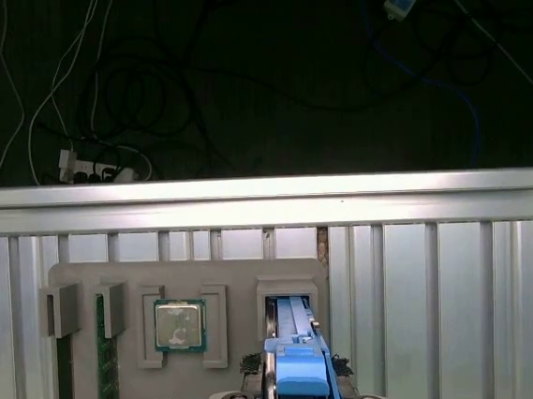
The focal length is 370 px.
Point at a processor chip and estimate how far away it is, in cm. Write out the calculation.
Pixel: (181, 326)
Edge pixels: (179, 300), (180, 351)
Size in pixels = sqrt((180 - 179)^2 + (351 - 300)^2) = 51 px
True size: about 3.6 cm
Distance = focal length * true size / size in pixels = 370 * 3.6 / 51 = 26.1 cm
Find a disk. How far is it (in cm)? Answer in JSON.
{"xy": [299, 374], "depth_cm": 12.0}
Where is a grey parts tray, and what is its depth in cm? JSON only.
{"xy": [235, 275], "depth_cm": 27.0}
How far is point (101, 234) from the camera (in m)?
0.282
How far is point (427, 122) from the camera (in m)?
1.075
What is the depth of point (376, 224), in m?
0.274
